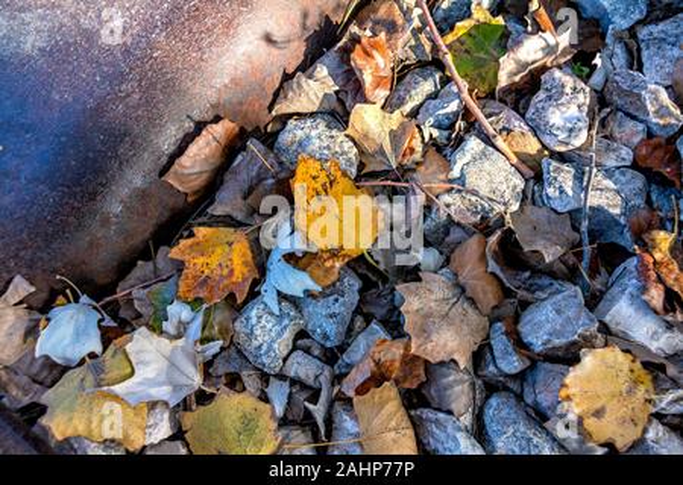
Quick one: depth of the point at 193,99? In centimetres, please. Leave out the unit.
Answer:
53
Measure the yellow maple leaf seen at 333,217 to the dry brown leaf seen at 610,396, straight line. In centimetres, please. Leave out the unit.
Answer:
16
How far is the yellow maple leaf seen at 333,217 from me, looking through this camera? In centimetres, please. Leave out the unit.
Answer:
54
The dry brown leaf seen at 610,396 — depth? In centimetres, please. Leave out the unit.
Answer:
50
Checking: how far is the point at 653,417 from my camera right now? In centimetres, please. Leave out the unit.
Answer:
51
What is the distance between the camera and the gray stone seen at 603,197? In centimetres, please. Leave out the unit.
Answer:
55
So how far away from us is the white speckled rock seen at 481,184 in this picture? In centimetres, please. Leave out the unit.
Answer:
55
Does the point at 32,303 sit beyond the 30 cm mark from the camera? Yes or no?
Answer:
Yes
